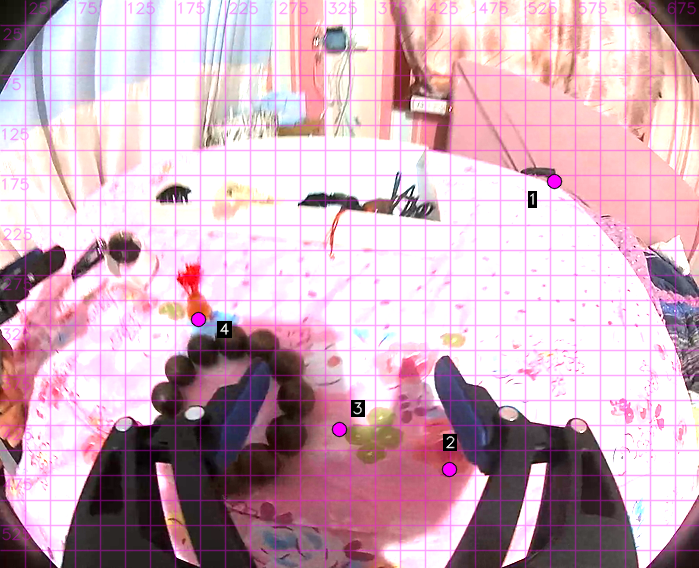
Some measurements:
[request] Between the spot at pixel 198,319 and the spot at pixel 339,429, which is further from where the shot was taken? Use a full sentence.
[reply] Comparing the spot at pixel 339,429 with the spot at pixel 198,319, the object at greater depth is the spot at pixel 198,319.
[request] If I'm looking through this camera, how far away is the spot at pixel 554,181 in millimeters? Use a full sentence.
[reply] The picture puts the spot at pixel 554,181 at a depth of 810 millimetres.
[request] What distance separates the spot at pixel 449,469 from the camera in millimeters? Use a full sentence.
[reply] The range from the camera to the spot at pixel 449,469 is 98 millimetres.
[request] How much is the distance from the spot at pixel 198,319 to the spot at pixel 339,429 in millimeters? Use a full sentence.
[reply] The vector from the spot at pixel 198,319 to the spot at pixel 339,429 has a length of 117 millimetres.
